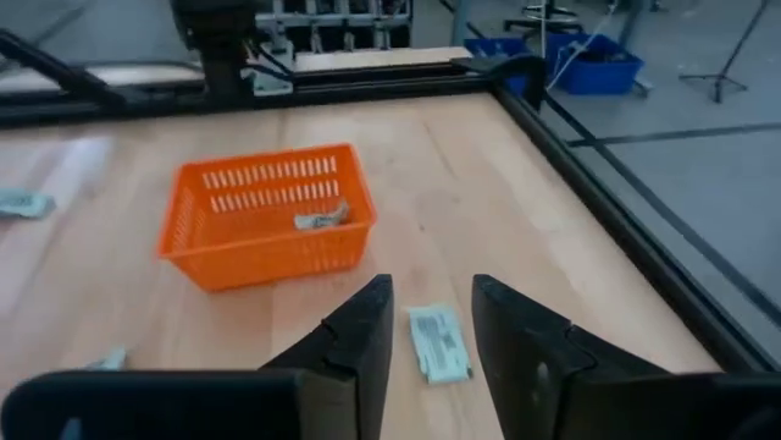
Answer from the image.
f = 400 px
What does the sachet @ (441,340) measure across?
A. 0.034 m
B. 0.049 m

A.

Measure longest side of the sachet @ (441,340).
A. 0.038 m
B. 0.057 m

B.

